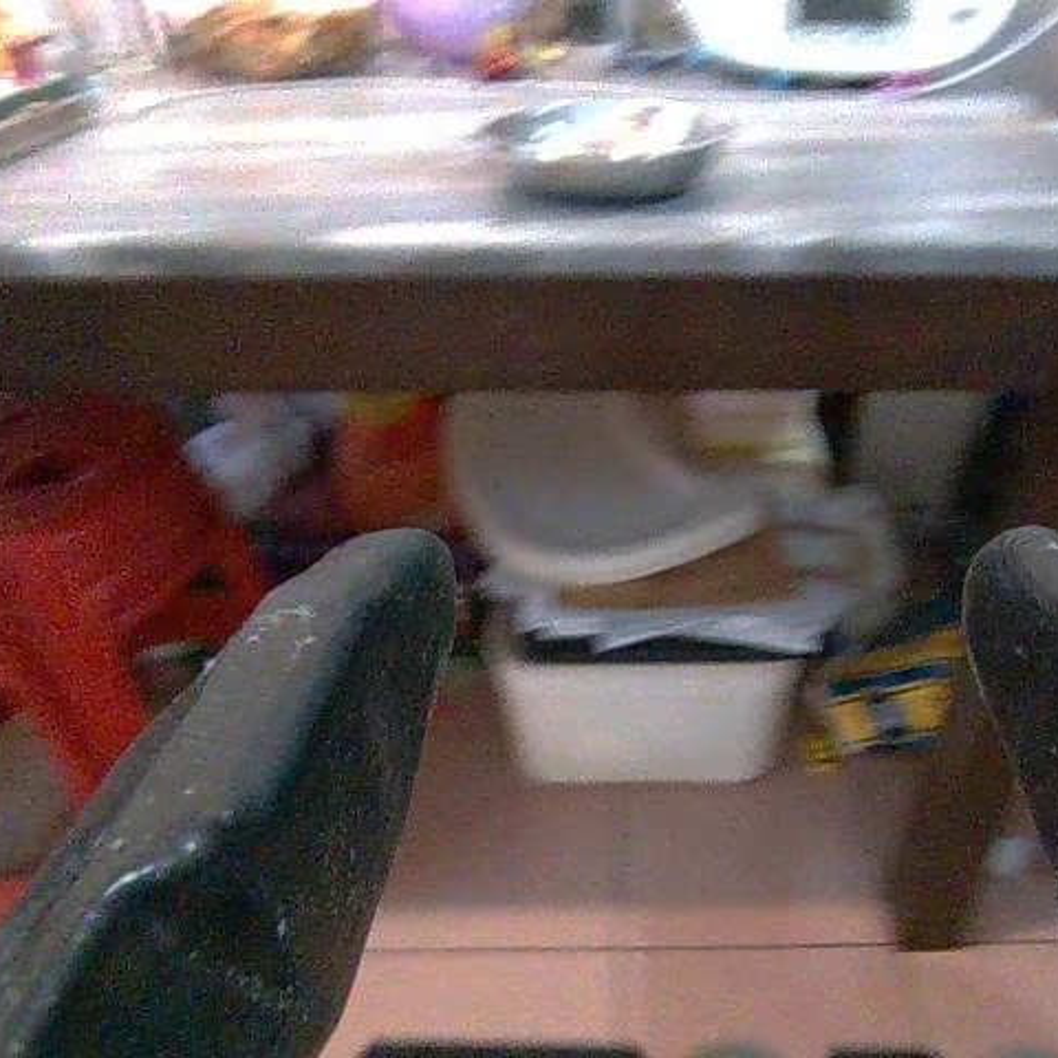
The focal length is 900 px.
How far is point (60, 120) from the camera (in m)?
0.580
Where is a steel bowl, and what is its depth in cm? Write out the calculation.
Position in the image: (602, 144)
Opposite edges: (501, 152), (715, 152)
Apparent span = 715 − 501 = 214 px
Real span ≈ 11.0 cm
Depth = focal length × real span / apparent span = 900 × 11.0 / 214 = 46.3 cm
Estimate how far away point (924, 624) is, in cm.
96.9
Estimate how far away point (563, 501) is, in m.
0.940
